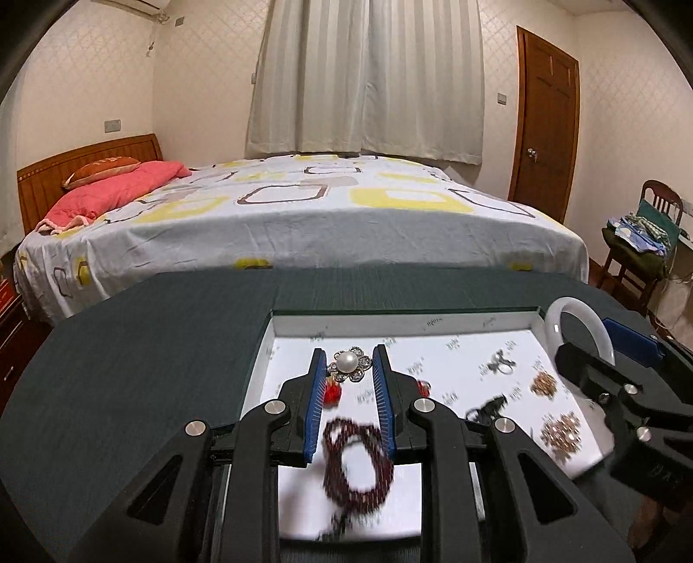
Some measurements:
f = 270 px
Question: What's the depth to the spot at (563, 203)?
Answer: About 183.9 centimetres

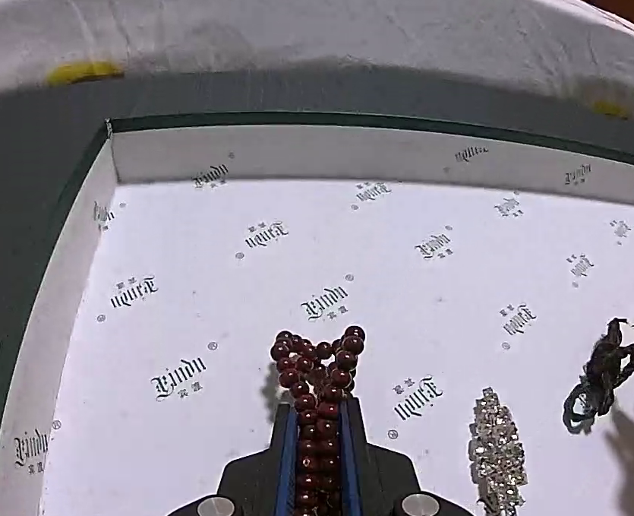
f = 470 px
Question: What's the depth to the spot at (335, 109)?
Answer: About 32.7 centimetres

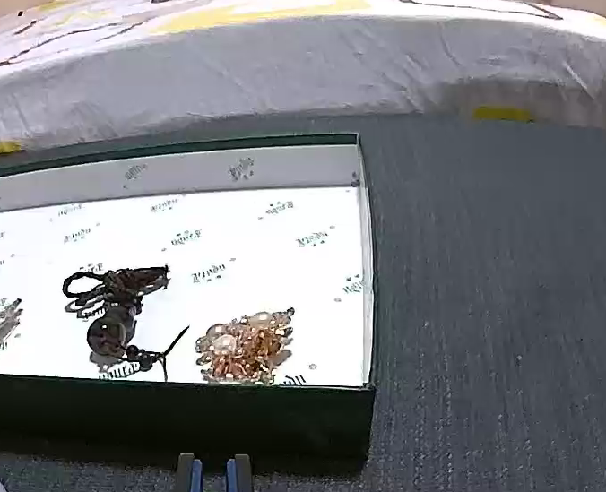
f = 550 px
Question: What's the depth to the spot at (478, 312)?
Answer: About 24.9 centimetres

